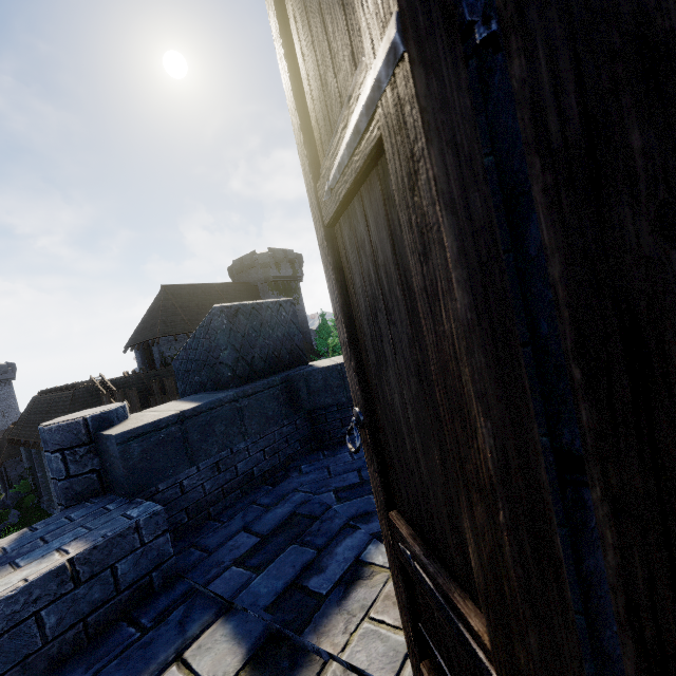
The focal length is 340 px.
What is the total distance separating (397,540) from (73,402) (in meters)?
29.5

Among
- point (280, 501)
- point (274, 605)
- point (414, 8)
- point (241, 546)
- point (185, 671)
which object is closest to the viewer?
point (414, 8)

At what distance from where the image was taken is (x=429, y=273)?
56 centimetres

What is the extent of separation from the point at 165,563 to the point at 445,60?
10.1 feet

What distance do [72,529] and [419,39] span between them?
3257 millimetres

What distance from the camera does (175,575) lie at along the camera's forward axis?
8.00ft

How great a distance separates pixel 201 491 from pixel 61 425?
1302 mm

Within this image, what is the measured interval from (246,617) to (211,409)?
1820 millimetres

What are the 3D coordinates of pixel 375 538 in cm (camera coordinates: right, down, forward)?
(26, 141, 239)

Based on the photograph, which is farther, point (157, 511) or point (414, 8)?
point (157, 511)

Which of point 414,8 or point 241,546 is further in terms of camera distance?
point 241,546

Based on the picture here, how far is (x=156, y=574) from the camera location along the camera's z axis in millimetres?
2344

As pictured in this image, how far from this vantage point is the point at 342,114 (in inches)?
33.2

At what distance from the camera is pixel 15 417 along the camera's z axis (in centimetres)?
6247

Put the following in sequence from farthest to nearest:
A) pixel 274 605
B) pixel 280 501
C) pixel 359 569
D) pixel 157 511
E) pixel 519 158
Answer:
pixel 280 501 > pixel 157 511 > pixel 359 569 > pixel 274 605 > pixel 519 158

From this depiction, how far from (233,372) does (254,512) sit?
1.53 metres

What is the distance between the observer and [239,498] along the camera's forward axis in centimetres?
344

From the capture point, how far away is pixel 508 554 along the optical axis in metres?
0.52

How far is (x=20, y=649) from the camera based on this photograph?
1.79 metres

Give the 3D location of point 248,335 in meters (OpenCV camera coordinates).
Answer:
(-1.10, -0.03, 4.17)

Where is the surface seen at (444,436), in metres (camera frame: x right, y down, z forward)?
(0.23, 0.21, 0.72)

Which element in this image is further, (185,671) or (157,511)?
(157,511)

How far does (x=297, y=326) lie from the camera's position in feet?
16.0
